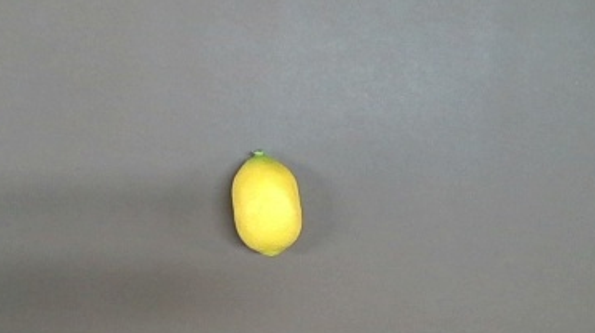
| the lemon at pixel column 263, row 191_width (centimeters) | 5.9 |
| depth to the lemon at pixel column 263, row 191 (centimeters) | 53.4 |
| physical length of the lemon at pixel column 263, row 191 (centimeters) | 9.4 |
